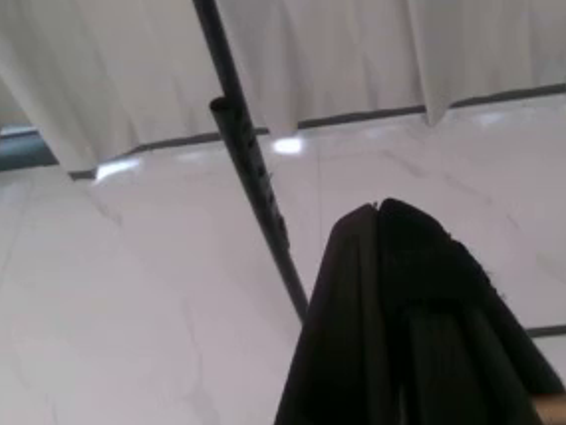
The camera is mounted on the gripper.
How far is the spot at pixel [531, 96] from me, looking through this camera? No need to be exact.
Around 1.6m.
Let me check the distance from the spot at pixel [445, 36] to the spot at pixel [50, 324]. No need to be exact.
Around 1.1m.
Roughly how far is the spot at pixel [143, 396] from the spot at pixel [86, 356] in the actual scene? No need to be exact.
Around 0.2m.
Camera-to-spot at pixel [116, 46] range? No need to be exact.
Around 1.6m.
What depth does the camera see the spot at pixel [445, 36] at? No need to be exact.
Around 1.5m.
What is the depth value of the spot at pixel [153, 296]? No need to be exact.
Around 1.5m.
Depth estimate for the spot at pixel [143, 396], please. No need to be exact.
Around 1.3m.
